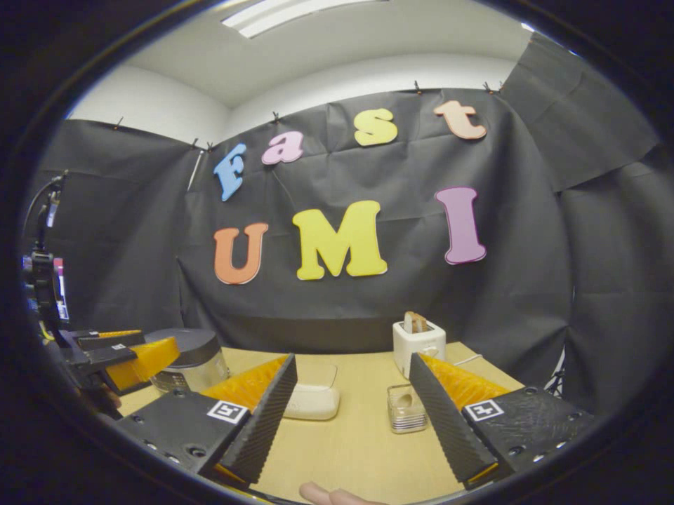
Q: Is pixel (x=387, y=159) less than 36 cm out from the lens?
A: No
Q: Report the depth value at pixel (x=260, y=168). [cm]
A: Roughly 108.4 cm
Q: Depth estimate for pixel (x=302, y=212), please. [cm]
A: Roughly 94.3 cm
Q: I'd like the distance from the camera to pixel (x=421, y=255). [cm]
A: Roughly 75.5 cm
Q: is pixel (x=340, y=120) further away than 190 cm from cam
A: No
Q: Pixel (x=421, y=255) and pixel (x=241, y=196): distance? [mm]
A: Roughly 910 mm
